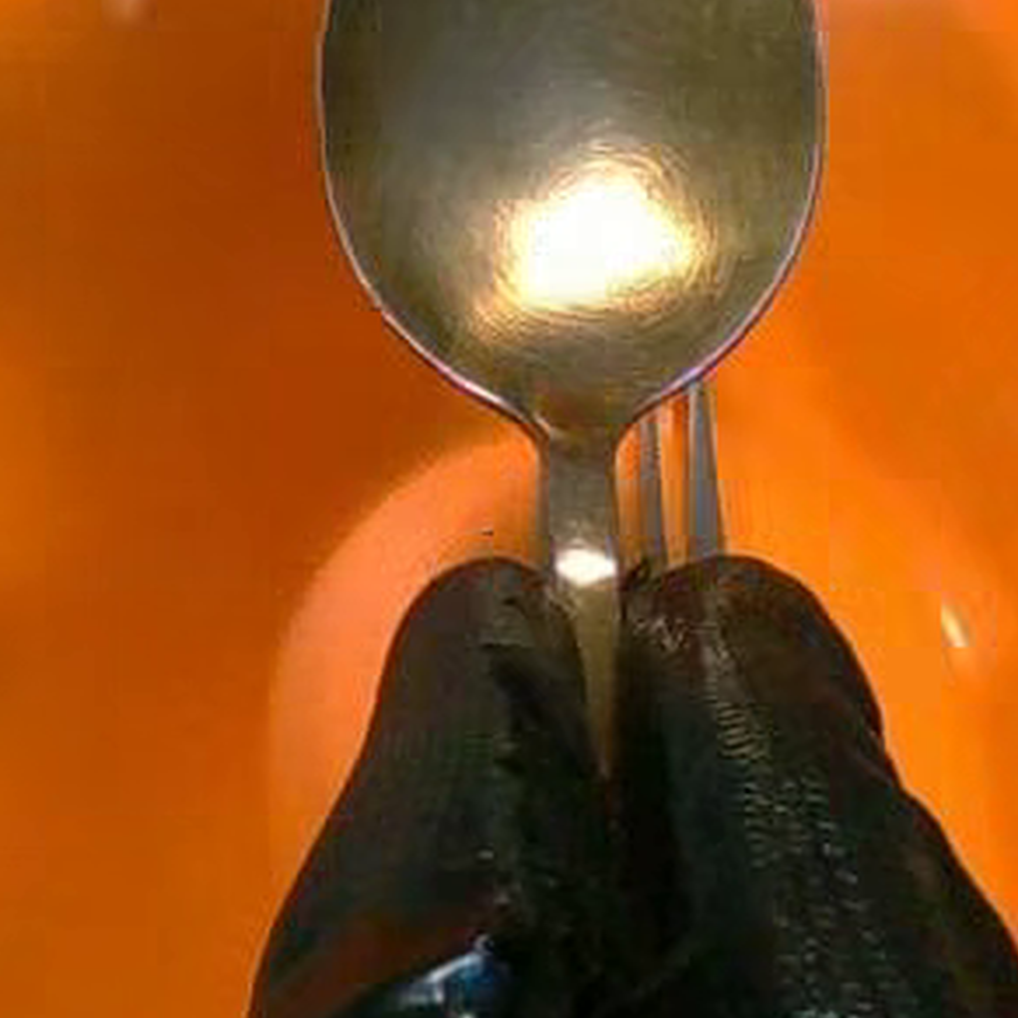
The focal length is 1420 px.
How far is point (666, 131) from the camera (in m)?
0.114
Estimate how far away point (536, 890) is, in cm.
6.3
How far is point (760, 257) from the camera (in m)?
0.115
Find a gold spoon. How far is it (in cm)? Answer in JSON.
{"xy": [575, 117], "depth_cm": 11.4}
